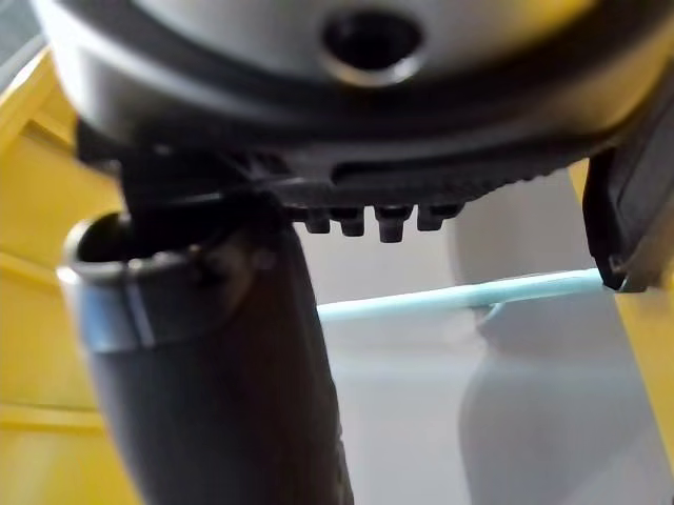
What's the camera depth reading for the spot at pixel x=371, y=95?
Answer:
8.0 cm.
For this image, determine the depth of the spot at pixel x=608, y=123.
Answer:
4.5 cm.
Estimate depth: the spot at pixel x=108, y=15.
Answer:
6.1 cm.
Let me know the depth of the spot at pixel x=231, y=115.
Answer:
8.2 cm.
